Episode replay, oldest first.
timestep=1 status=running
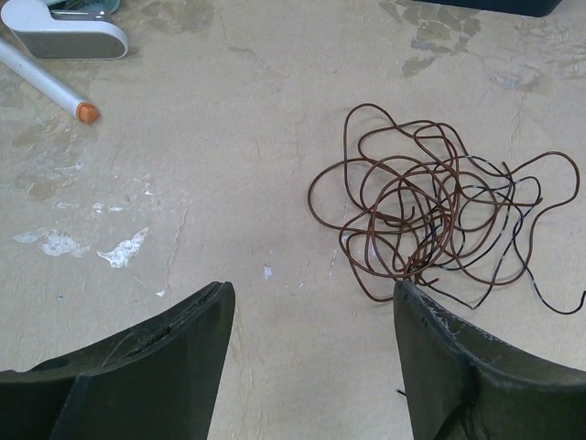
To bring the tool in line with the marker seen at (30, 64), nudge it left.
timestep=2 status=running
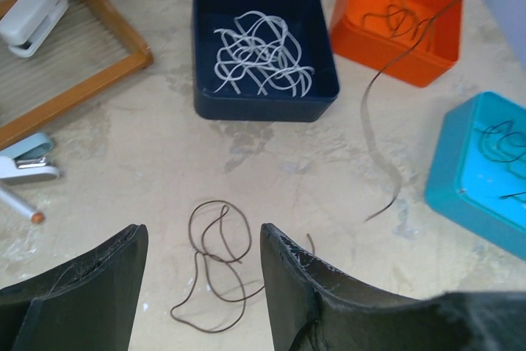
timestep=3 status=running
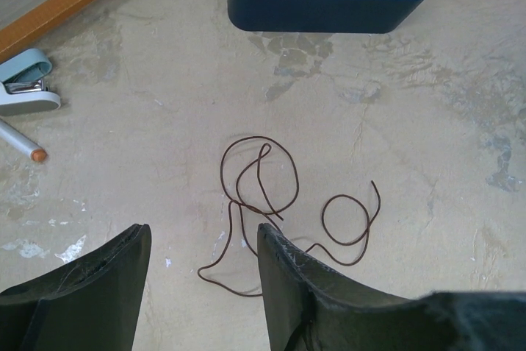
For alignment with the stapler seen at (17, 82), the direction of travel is left.
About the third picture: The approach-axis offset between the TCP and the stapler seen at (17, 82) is 171mm.
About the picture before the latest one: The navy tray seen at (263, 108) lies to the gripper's right.
